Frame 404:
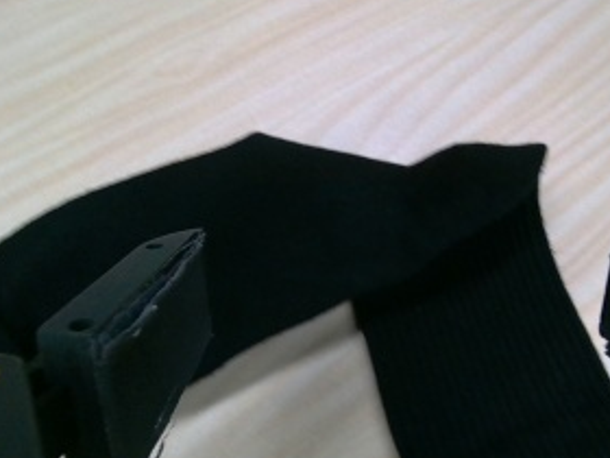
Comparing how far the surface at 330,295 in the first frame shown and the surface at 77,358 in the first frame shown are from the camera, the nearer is the surface at 77,358 in the first frame shown.
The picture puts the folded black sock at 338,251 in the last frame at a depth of 16.0 centimetres.
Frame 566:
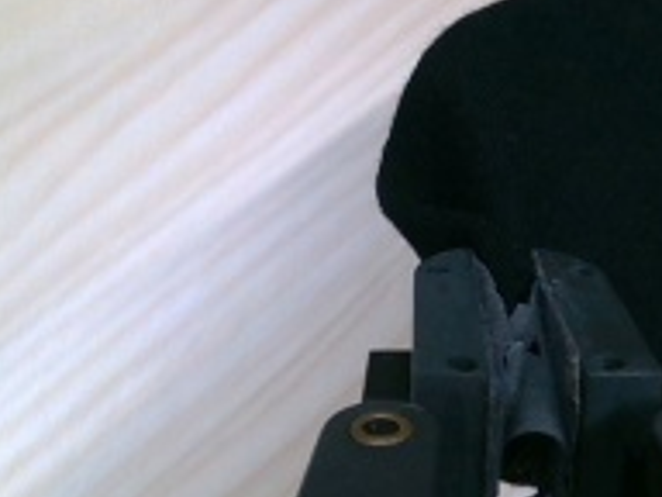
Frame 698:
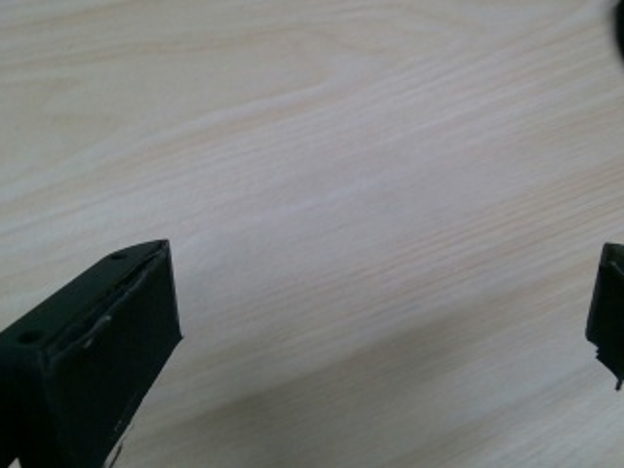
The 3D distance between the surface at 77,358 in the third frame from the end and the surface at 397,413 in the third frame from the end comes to 10.5 centimetres.
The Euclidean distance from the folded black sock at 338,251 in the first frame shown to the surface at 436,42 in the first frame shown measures 11.1 centimetres.
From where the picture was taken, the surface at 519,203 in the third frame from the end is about 16.2 centimetres away.
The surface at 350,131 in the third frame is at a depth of 15.1 centimetres.
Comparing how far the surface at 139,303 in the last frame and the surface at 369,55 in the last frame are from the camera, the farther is the surface at 369,55 in the last frame.
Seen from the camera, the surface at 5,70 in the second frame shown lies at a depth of 22.9 centimetres.
